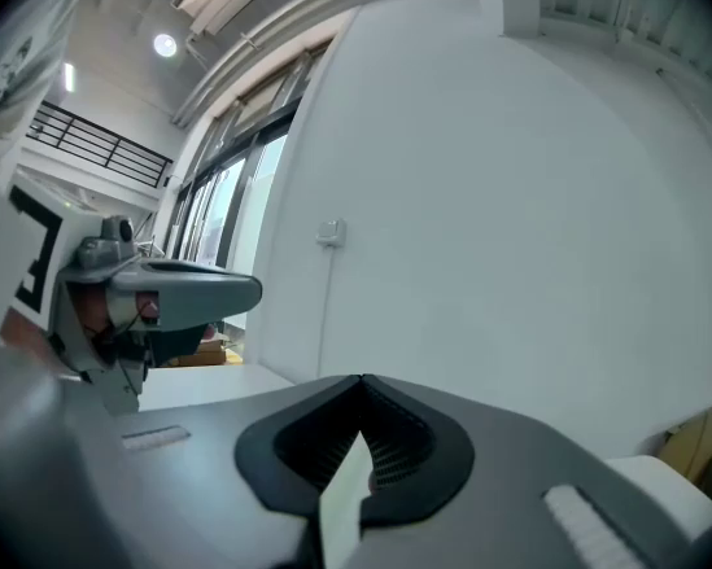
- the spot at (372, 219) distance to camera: 22 inches
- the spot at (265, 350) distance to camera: 27 inches
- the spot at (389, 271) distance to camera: 20 inches
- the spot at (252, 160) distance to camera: 60 inches
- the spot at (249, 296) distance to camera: 5 inches
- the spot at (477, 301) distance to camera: 16 inches
